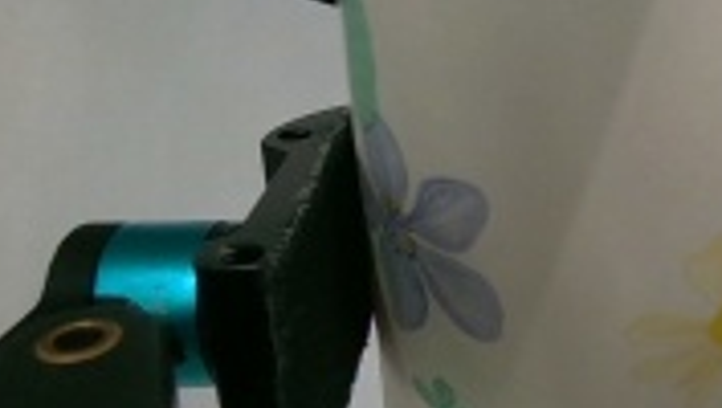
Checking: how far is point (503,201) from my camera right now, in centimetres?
Roughly 6.6 cm
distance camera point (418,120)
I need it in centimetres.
Roughly 6.7 cm
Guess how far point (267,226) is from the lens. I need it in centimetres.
Roughly 7.0 cm
